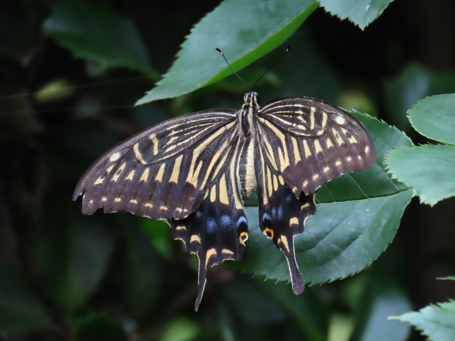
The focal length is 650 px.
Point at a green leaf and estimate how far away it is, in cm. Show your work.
Pixel: (340, 220)
Edge pixels: (267, 278), (411, 144)
Apparent size = sqrt((411 - 267)^2 + (278 - 144)^2) = 197 px
Real size ≈ 4.8 cm
Depth = focal length * real size / apparent size = 650 * 4.8 / 197 = 15.8 cm
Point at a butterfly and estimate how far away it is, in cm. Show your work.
Pixel: (229, 173)
Edge pixels: (73, 198), (373, 148)
Apparent size = sqrt((373 - 73)^2 + (198 - 148)^2) = 304 px
Real size ≈ 8.3 cm
Depth = focal length * real size / apparent size = 650 * 8.3 / 304 = 17.7 cm
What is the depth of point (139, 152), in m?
0.180
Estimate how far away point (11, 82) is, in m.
0.236
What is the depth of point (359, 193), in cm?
16.2
